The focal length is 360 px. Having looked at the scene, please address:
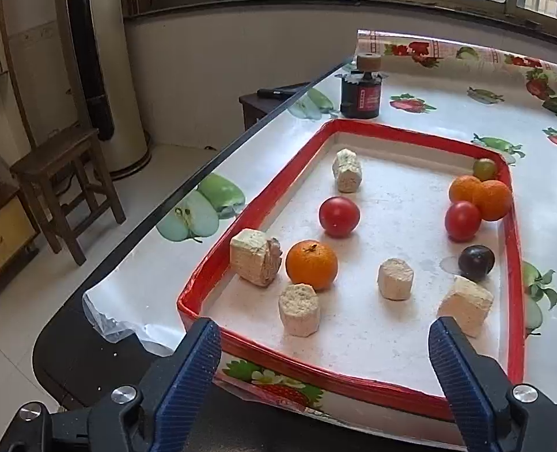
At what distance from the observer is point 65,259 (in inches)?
55.83

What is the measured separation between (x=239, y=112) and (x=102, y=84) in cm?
77.1

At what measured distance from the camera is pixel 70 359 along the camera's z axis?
203mm

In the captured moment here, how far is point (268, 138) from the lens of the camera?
39.6 cm

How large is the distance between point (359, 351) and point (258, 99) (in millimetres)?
1292

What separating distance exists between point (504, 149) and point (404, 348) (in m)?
0.348

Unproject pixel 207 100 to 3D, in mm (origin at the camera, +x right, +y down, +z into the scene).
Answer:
(-407, -694, 1867)

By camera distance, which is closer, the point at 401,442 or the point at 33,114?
the point at 401,442

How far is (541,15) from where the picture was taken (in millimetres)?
985

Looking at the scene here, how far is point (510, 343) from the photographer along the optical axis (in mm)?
174

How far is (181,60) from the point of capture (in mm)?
1756

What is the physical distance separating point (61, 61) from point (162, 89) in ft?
2.197

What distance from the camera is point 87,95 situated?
5.296 ft

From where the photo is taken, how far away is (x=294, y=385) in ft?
0.614

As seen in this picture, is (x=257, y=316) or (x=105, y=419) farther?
(x=257, y=316)

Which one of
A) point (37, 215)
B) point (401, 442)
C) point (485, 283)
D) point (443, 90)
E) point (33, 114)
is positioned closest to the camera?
point (401, 442)

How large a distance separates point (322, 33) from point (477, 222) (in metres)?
1.435

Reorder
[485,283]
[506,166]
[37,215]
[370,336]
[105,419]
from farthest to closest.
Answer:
[37,215] > [506,166] > [485,283] > [370,336] > [105,419]

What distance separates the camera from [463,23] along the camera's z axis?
1.123 m

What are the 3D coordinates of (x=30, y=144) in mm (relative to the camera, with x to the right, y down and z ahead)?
(-1360, -434, 1548)

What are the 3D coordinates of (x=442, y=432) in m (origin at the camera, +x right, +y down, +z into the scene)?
(0.083, 0.110, 0.149)

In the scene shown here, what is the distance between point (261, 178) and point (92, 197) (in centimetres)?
155.9

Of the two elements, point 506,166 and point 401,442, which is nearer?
point 401,442
